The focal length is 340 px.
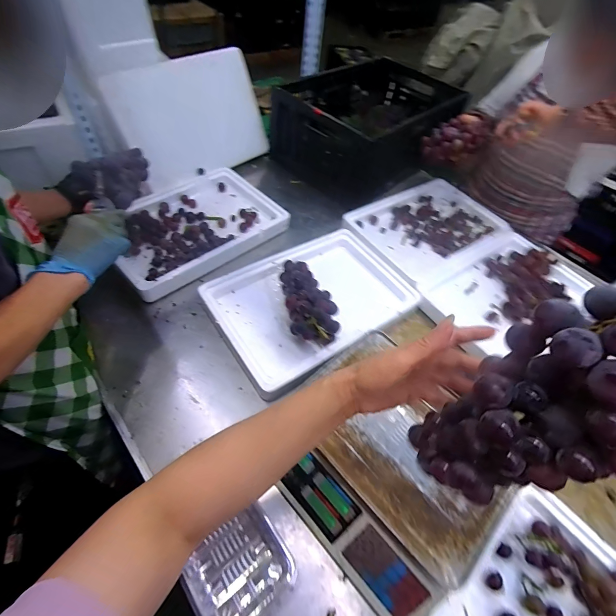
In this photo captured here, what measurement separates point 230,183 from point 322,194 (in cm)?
30.6

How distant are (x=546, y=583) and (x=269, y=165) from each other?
130.9cm

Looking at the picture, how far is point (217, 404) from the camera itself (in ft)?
2.144

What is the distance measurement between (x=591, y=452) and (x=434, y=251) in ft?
2.723

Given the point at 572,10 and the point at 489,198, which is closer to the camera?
the point at 572,10

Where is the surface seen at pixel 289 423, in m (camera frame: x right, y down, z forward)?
(-0.017, 0.106, 0.310)

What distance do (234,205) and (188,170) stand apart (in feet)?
0.631

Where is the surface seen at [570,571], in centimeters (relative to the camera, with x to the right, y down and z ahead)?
(41.7, 41.9, 53.5)

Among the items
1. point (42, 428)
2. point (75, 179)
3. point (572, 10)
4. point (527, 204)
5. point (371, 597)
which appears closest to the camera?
point (371, 597)

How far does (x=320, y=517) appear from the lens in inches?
20.59

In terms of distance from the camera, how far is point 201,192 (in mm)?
1023

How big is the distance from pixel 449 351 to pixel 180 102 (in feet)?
3.592

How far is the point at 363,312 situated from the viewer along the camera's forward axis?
2.615 ft

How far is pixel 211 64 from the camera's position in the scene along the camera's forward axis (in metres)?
1.024

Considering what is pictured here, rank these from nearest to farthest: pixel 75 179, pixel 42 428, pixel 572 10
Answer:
pixel 42 428 < pixel 75 179 < pixel 572 10

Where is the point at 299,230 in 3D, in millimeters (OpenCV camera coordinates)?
(-26, -242, 1051)

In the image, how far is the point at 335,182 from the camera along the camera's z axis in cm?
109.4

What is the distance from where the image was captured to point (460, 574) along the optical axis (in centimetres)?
43.5

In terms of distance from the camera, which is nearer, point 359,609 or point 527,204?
point 359,609

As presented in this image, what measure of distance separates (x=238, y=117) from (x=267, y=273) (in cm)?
64.5

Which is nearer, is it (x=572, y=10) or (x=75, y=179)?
(x=75, y=179)

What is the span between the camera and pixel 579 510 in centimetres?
60.4

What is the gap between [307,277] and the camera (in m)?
0.760
